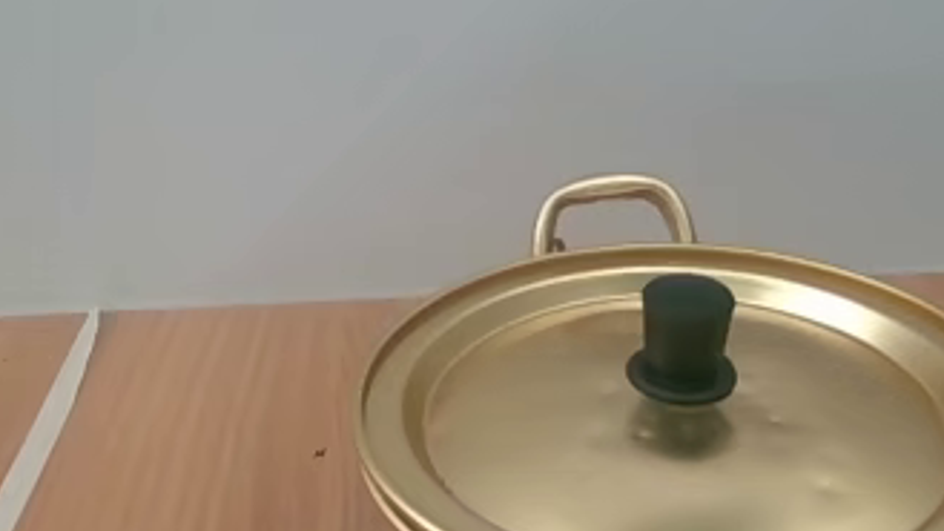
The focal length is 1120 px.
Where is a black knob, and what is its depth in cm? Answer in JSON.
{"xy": [681, 368], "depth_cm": 27.7}
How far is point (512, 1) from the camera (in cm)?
43.8
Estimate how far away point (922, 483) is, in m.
0.26
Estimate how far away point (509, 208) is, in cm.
48.4
